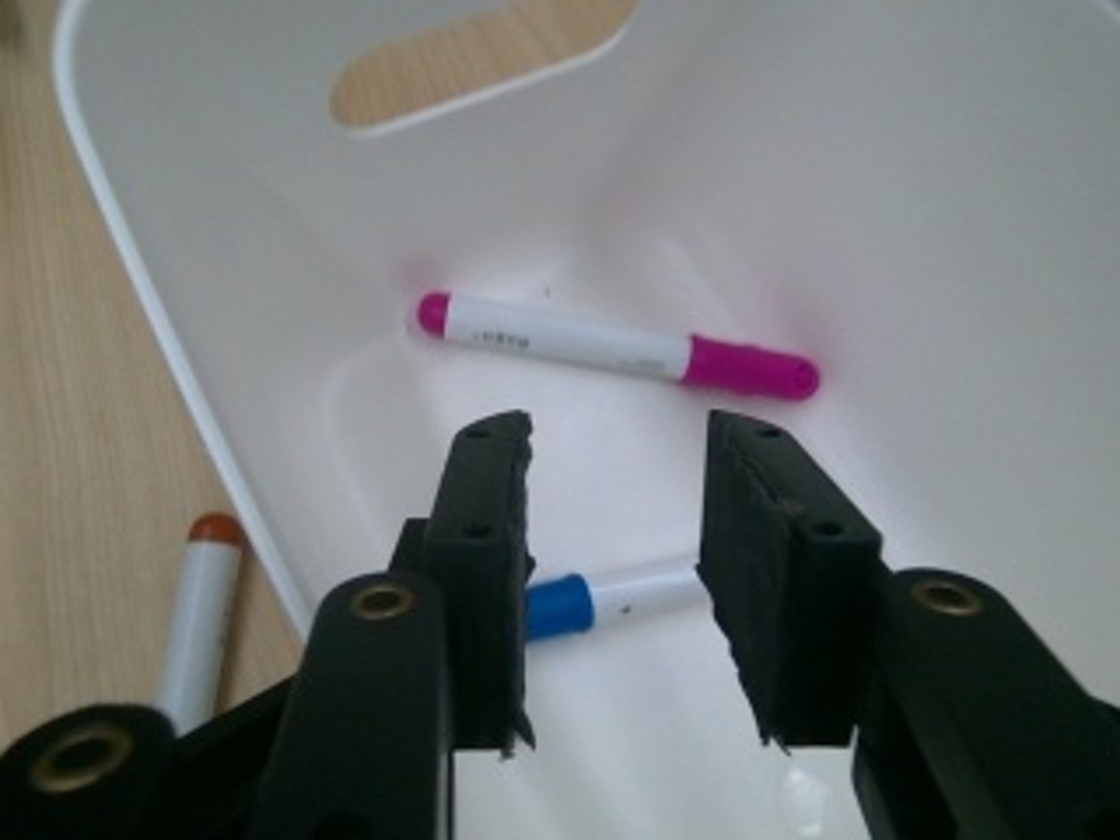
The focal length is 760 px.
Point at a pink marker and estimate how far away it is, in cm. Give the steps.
Location: (607, 344)
Edge pixels: (414, 311), (821, 383)
Apparent span = sqrt((821 - 414)^2 + (383 - 311)^2) = 413 px
True span: about 13.9 cm
Distance from the camera = focal length * true span / apparent span = 760 * 13.9 / 413 = 25.6 cm
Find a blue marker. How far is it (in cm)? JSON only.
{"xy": [600, 596], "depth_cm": 23.5}
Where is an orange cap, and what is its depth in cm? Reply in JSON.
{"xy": [204, 593], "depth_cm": 21.6}
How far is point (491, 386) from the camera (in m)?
0.25
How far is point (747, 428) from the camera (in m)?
0.10
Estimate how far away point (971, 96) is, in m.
0.18
